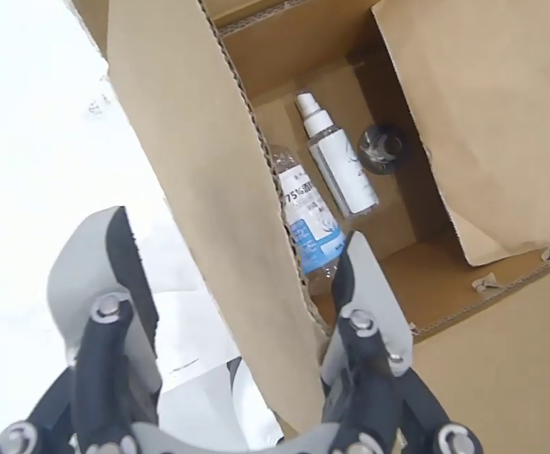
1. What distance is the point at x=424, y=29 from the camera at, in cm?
25.0
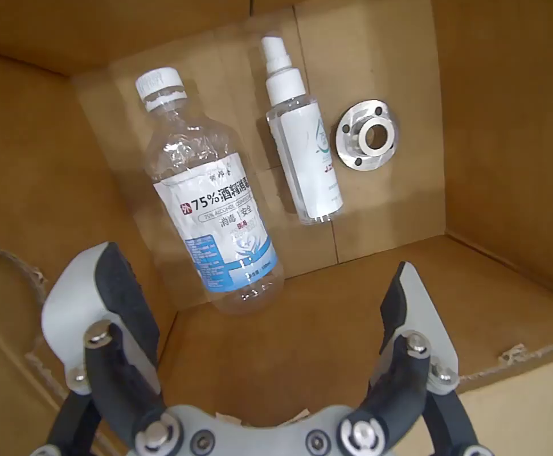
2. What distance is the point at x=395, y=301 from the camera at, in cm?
10.6
